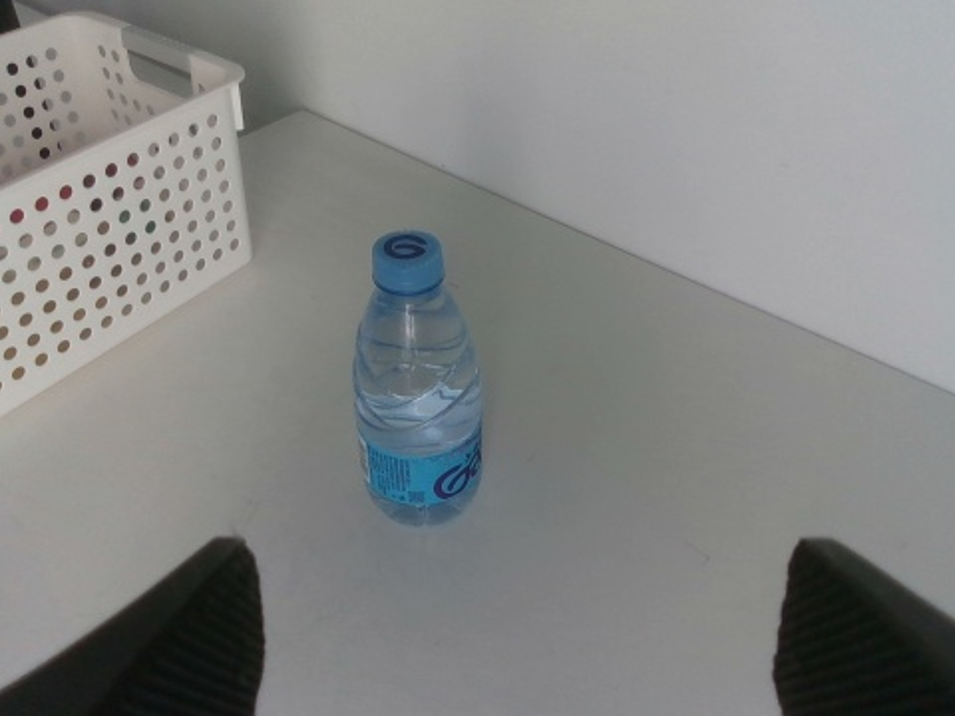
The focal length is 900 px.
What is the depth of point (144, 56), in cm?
67.9
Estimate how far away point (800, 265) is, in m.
0.601
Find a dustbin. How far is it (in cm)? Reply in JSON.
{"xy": [40, 219], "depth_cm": 50.7}
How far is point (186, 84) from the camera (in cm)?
64.4
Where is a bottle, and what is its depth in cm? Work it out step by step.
Pixel: (420, 388)
Endpoints: (352, 382), (481, 372)
Size in the image = √((481 − 352)² + (382 − 372)²) = 129 px
Real size ≈ 6.5 cm
Distance from the camera = focal length × real size ÷ size in the image = 900 × 6.5 ÷ 129 = 45.3 cm
